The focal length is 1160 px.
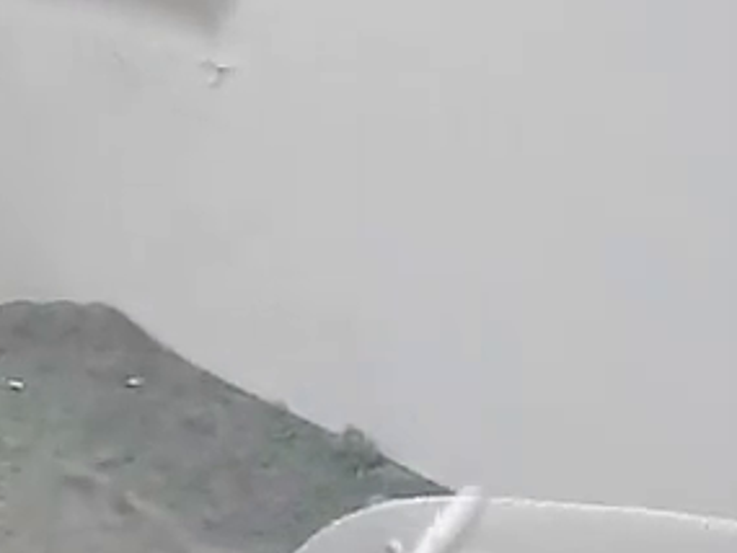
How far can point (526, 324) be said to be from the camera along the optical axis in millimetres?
579

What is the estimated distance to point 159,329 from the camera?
73.9cm

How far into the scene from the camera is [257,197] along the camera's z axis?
666 millimetres

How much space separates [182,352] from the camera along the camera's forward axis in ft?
2.400

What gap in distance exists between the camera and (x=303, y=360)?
26.36 inches

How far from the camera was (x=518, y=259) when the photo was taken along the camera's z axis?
0.575 metres

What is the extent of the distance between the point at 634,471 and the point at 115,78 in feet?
1.248

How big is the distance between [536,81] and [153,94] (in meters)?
0.248

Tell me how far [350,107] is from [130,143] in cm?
16.7

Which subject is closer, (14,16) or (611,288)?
(611,288)

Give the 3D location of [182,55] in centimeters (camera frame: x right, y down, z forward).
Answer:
(-10.3, -12.2, 67.4)

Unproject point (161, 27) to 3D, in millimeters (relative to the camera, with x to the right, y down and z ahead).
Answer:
(-115, -138, 678)

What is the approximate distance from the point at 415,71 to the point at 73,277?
305 mm

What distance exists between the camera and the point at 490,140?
570 millimetres

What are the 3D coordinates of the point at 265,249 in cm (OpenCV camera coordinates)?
(-5.9, -1.5, 66.9)

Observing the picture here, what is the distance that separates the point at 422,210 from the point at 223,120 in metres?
0.137

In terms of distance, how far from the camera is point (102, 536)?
1.831ft

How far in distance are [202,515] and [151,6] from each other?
0.288 meters

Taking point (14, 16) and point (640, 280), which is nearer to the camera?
point (640, 280)

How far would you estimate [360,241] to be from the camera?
0.629m
